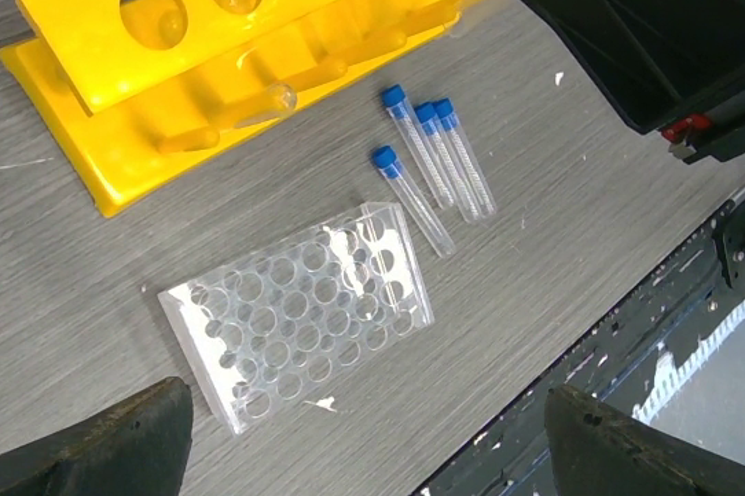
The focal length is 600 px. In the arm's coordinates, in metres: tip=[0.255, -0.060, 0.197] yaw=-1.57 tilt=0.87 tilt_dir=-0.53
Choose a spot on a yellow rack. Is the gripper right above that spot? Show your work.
Yellow rack: pixel (160, 74)
Spot straight below the gripper: (190, 307)
Gap right in the picture ≈ -0.026 m
Gap up in the picture ≈ 0.091 m
Picture right, in the arm's axes = (cos(yaw), sin(yaw)) = (cos(-1.57), sin(-1.57)) = (0.001, -1.000)
Picture up, in the arm's axes = (-sin(yaw), cos(yaw)) = (1.000, 0.001)
Move = gap right × picture right + gap up × picture up = -0.026 × (0.001, -1.000) + 0.091 × (1.000, 0.001) = (0.091, 0.026) m
Goal = tip + move = (0.255, -0.060) + (0.091, 0.026) = (0.346, -0.034) m
Distance to move = √(0.091² + 0.026²) = 0.095 m
Lined up (within 0.02 m)? 0.095 ≥ 0.02, so no
